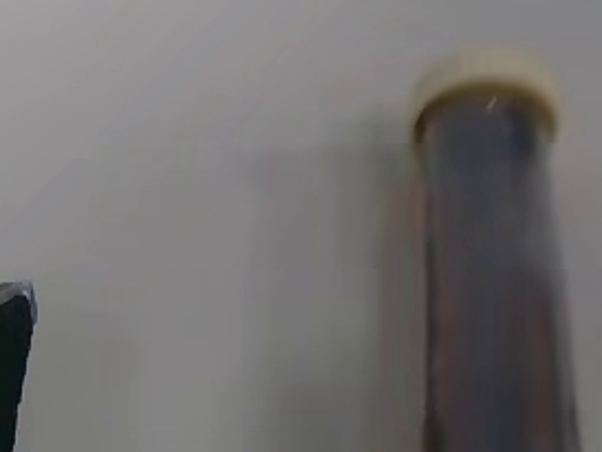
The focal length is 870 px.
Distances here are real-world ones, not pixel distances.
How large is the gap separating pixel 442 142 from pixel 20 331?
120 mm

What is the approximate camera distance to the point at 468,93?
205mm

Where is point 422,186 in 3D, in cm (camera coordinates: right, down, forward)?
(2.6, -0.9, 19.6)

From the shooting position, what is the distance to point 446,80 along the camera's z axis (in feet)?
0.674

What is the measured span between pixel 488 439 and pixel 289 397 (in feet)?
0.139

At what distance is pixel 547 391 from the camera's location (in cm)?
15.6

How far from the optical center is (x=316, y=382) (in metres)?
0.178

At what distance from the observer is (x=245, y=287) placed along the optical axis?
0.193m

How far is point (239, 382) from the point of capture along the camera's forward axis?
0.177m

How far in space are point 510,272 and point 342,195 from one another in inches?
2.04

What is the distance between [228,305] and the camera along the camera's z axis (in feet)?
0.624

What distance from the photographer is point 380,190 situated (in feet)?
0.695

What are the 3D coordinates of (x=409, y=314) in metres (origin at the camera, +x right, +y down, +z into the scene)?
(0.023, 0.019, 0.190)

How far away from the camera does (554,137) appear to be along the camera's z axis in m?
0.204

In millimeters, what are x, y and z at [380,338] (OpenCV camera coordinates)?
(16, 24, 186)
